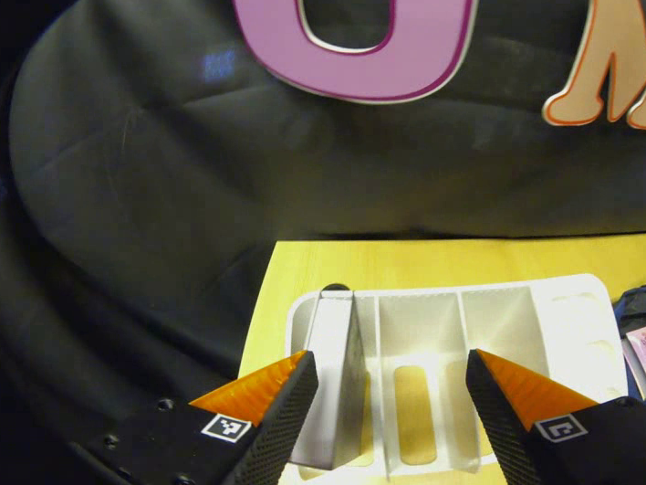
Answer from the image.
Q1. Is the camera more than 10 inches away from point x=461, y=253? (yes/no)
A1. yes

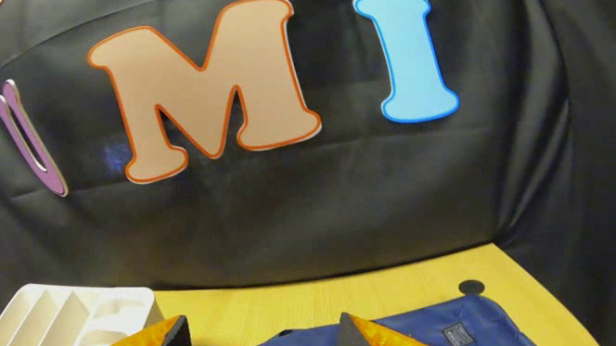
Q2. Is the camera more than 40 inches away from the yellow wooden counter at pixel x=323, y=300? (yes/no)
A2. no

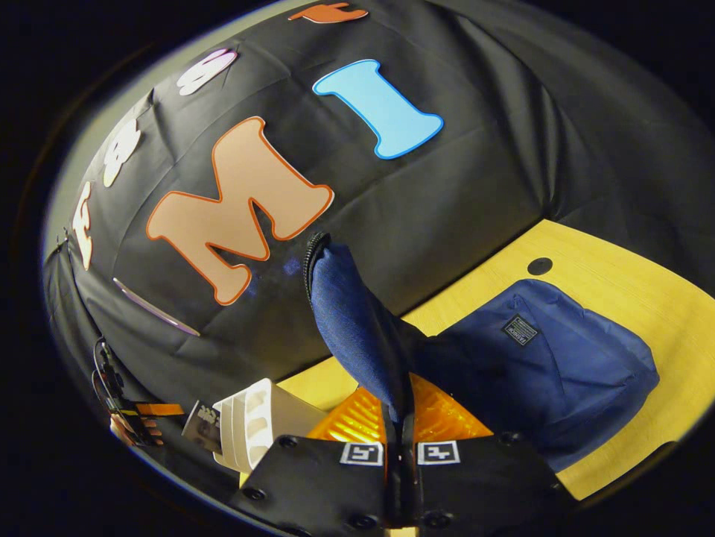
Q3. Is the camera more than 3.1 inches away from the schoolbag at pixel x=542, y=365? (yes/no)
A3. yes

